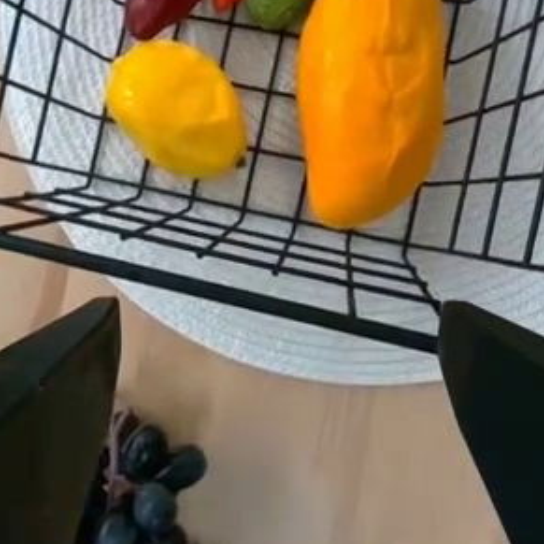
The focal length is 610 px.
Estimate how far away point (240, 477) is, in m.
0.287
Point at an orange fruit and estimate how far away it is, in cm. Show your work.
Pixel: (372, 81)
Edges: (296, 86), (443, 86)
Span in the image = 443 - 296 = 147 px
Physical span ≈ 5.7 cm
Depth = focal length × physical span / span in the image = 610 × 5.7 / 147 = 23.7 cm
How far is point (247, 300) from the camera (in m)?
0.161
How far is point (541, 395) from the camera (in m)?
0.077
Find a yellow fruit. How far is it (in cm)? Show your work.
Pixel: (178, 105)
Edges: (130, 50), (230, 171)
Span in the image = √((230 - 130)² + (171 - 50)²) = 157 px
Physical span ≈ 6.6 cm
Depth = focal length × physical span / span in the image = 610 × 6.6 / 157 = 25.6 cm
